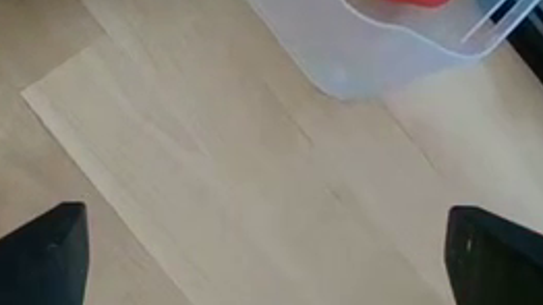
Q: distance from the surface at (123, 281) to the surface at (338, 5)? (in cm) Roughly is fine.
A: roughly 14 cm
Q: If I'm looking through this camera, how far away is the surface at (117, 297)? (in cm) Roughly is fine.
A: roughly 26 cm
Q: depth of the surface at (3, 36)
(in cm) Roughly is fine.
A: roughly 26 cm
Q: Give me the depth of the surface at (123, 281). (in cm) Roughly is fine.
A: roughly 26 cm
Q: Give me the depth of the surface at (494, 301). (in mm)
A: roughly 95 mm
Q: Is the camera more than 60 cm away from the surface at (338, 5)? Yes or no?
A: no
